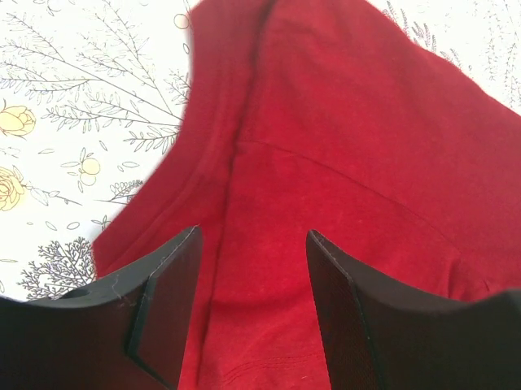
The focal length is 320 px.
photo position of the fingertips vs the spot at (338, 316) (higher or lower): higher
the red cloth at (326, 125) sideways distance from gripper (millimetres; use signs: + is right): +46
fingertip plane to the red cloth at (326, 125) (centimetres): 8.1
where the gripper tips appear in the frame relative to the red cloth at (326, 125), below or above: below
